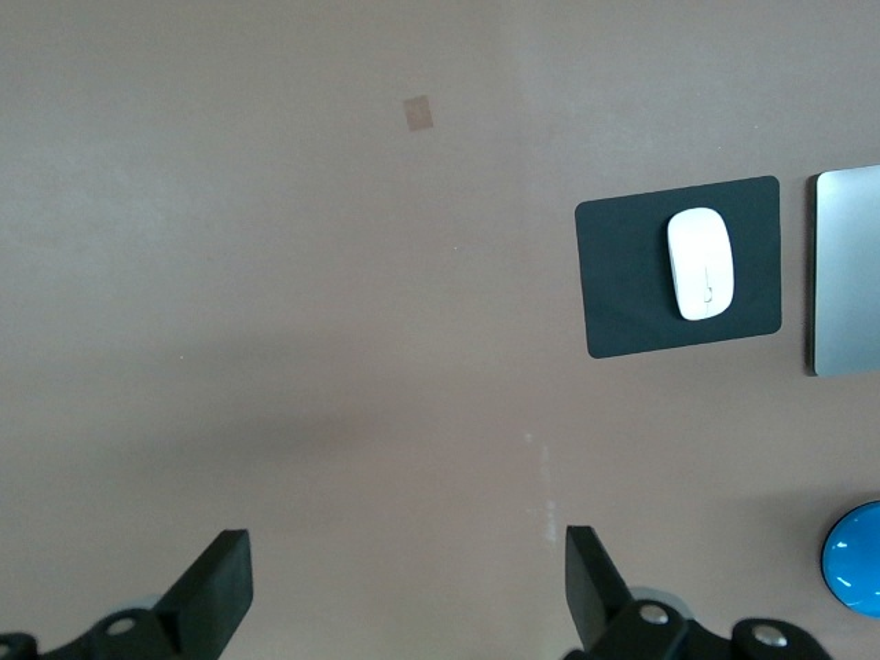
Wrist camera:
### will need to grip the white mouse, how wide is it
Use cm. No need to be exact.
About 6 centimetres.

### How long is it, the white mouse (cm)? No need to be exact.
About 11 centimetres.

